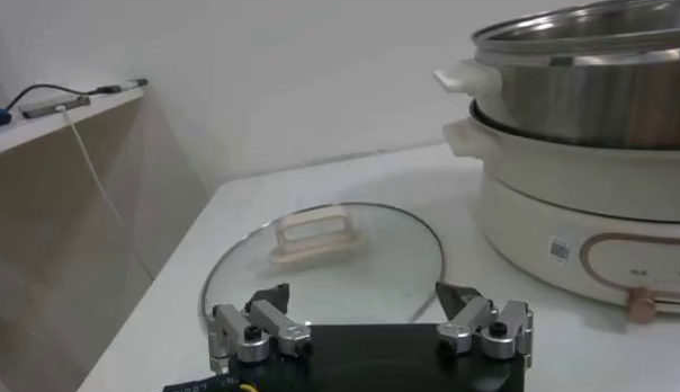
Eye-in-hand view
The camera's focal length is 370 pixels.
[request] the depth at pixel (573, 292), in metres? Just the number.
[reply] 0.307
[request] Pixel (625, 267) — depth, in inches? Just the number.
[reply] 10.6
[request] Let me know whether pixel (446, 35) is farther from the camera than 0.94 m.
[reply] No.
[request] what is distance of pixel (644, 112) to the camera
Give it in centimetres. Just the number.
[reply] 22.5
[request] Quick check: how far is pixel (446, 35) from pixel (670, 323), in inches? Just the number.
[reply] 20.8
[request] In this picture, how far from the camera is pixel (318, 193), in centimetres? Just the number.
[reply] 62.2
